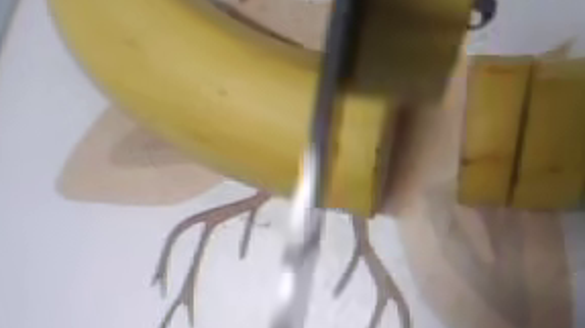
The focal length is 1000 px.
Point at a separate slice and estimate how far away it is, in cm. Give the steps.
Pixel: (567, 88)
Edges: (548, 208), (572, 59)
Span in pixels = √((572 − 548)² + (208 − 59)²) = 151 px
Real span ≈ 3.1 cm
Depth = focal length × real span / span in pixels = 1000 × 3.1 / 151 = 20.5 cm
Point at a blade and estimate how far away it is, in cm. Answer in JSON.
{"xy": [300, 251], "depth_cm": 25.1}
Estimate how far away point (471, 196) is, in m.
0.216
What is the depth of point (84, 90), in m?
0.270
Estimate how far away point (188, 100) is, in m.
0.226
